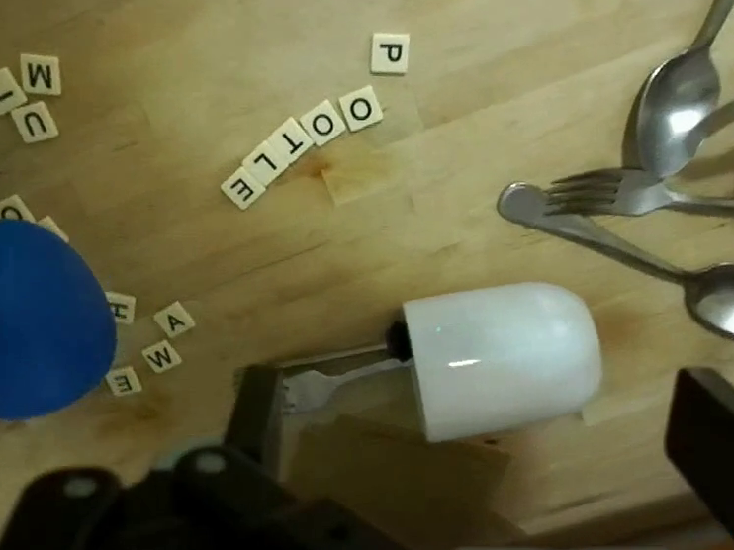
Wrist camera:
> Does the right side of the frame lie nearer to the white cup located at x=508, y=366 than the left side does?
yes
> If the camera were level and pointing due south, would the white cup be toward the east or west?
west
